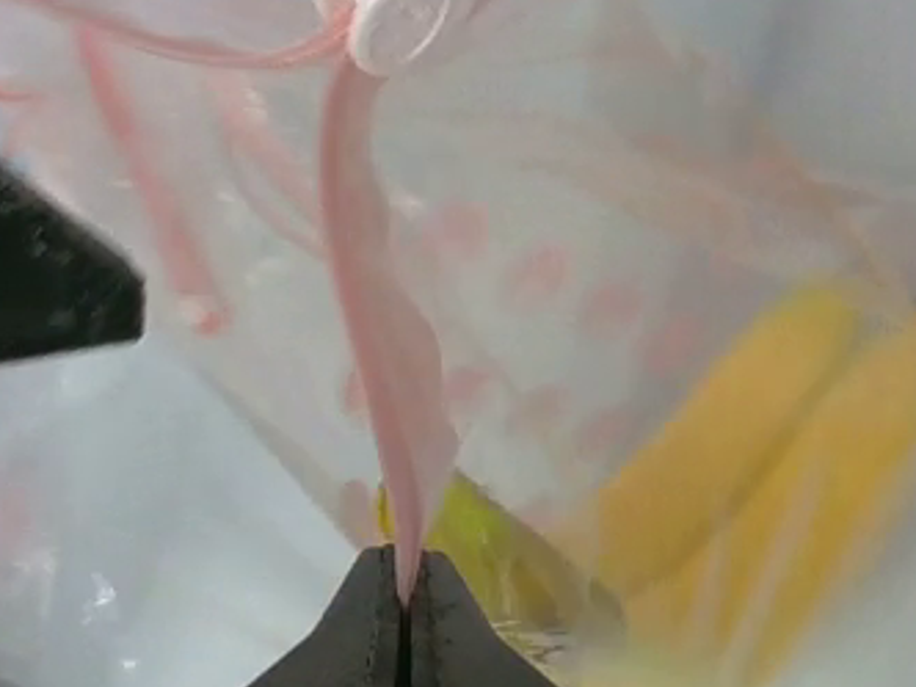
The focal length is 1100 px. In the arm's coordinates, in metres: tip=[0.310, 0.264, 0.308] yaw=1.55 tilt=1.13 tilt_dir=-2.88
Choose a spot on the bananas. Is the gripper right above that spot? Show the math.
Bananas: at (782, 470)
Spot straight below the gripper: (779, 558)
Offset right in the picture ≈ 0.002 m
Offset up in the picture ≈ 0.029 m
Picture right, in the arm's axes = (cos(yaw), sin(yaw)) = (cos(1.55), sin(1.55)) = (0.021, 1.000)
Picture up, in the arm's axes = (-sin(yaw), cos(yaw)) = (-1.000, 0.021)
Move = offset right × picture right + offset up × picture up = 0.002 × (0.021, 1.000) + 0.029 × (-1.000, 0.021) = (-0.029, 0.003) m
Target = tip + move = (0.310, 0.264) + (-0.029, 0.003) = (0.281, 0.267) m
Length of the move = √((-0.029)² + 0.003²) = 0.029 m
Lined up (within 0.02 m)? 0.029 ≥ 0.02, so no
